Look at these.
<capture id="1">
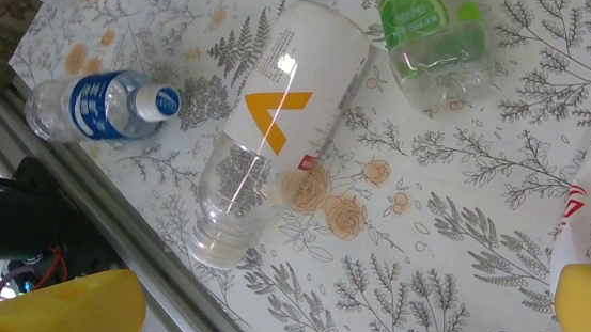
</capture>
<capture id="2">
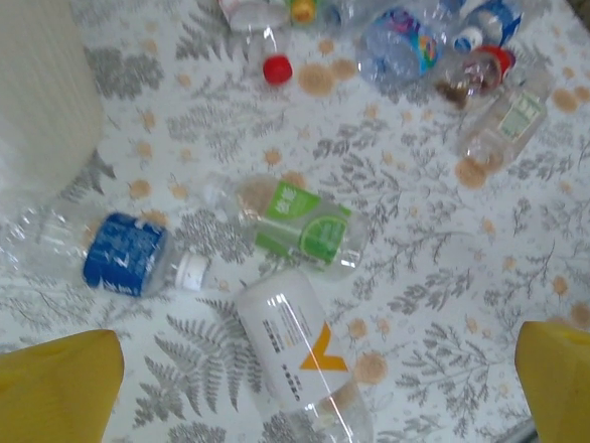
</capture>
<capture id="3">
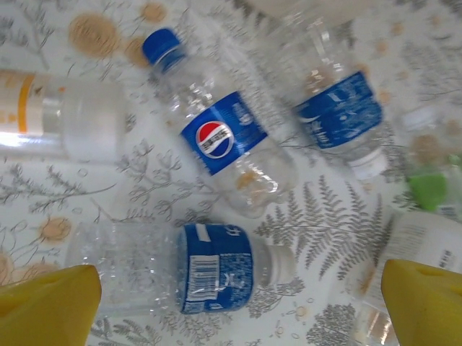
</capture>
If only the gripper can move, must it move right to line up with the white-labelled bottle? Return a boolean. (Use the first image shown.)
false
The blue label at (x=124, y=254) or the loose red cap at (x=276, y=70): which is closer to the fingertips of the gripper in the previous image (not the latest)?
blue label
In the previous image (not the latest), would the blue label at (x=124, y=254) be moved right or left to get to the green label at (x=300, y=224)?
right
